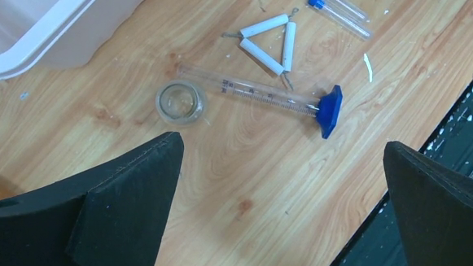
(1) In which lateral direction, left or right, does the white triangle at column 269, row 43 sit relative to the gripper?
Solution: Left.
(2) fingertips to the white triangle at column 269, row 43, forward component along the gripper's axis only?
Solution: 21.6 centimeters.
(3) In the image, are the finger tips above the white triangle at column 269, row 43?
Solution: No.
